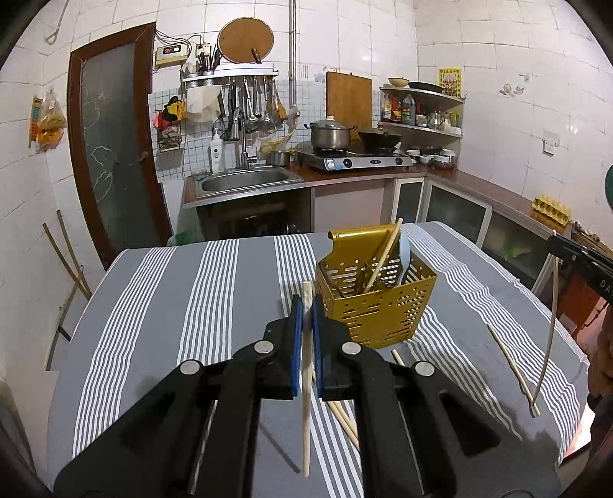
1. Need the farther of pixel (220, 348) and pixel (116, 167) from the camera.
Pixel (116, 167) is further away.
2. Camera distance of pixel (483, 374)?
Maybe 250mm.
3. What's the distance from my viewpoint to pixel (376, 257)?
Roughly 329mm.
4. Please report the distance between the lens and pixel (130, 166).
Close to 1147mm.
